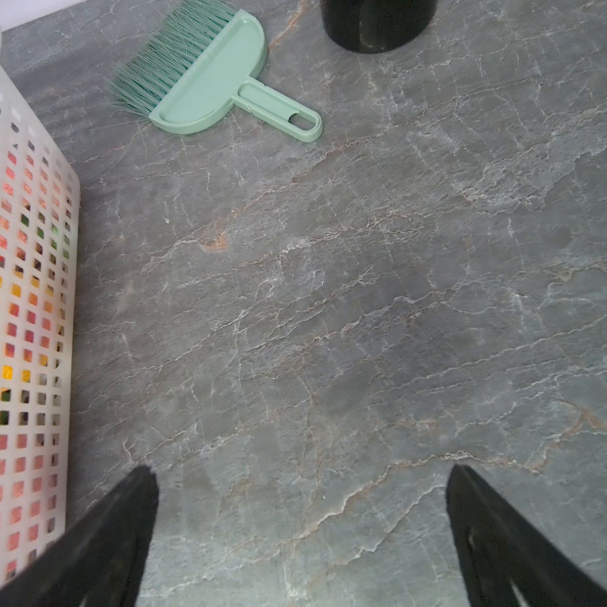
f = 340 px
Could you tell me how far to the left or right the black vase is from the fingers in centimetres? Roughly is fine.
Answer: 5 centimetres to the right.
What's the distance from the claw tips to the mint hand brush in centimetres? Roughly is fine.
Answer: About 31 centimetres.
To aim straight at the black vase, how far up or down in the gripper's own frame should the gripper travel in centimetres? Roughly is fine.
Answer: 14 centimetres up.
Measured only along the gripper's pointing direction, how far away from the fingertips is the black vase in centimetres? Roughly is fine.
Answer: About 24 centimetres.
